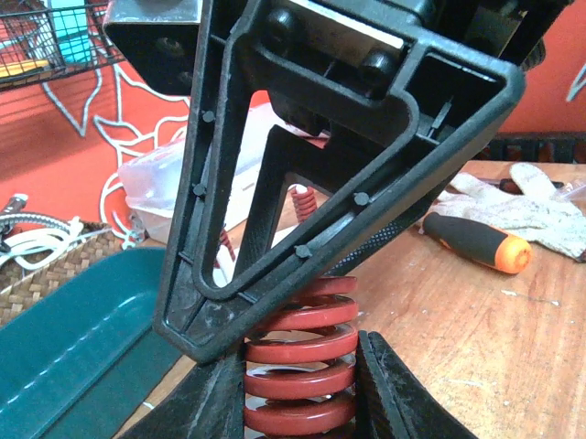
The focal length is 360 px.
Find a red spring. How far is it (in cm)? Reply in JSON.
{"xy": [298, 400], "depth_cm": 8.0}
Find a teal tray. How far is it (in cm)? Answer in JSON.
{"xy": [84, 357], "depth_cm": 36.4}
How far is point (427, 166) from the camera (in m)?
0.060
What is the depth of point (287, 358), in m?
0.075
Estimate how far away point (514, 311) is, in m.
0.291
